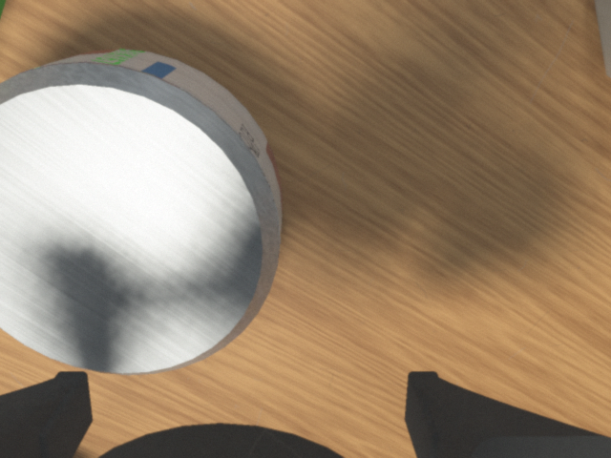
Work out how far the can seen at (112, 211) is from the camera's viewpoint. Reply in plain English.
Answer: The camera depth at the can seen at (112, 211) is 12.7 cm.
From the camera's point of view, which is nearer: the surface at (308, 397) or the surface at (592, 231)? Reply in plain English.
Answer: In this photo, of the surface at (308, 397) and the surface at (592, 231), the one closer to the camera is the surface at (592, 231).
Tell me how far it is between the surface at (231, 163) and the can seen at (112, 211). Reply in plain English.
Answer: The direct distance between the surface at (231, 163) and the can seen at (112, 211) works out to 3.1 cm.
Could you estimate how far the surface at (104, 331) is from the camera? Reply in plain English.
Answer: From the viewpoint of this photo, the surface at (104, 331) is 14.1 cm away.
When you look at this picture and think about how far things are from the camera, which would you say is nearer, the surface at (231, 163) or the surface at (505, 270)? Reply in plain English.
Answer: The nearer to the camera, of the surface at (231, 163) and the surface at (505, 270), is the surface at (231, 163).
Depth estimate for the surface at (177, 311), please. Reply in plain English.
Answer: The range from the camera to the surface at (177, 311) is 13.8 cm.
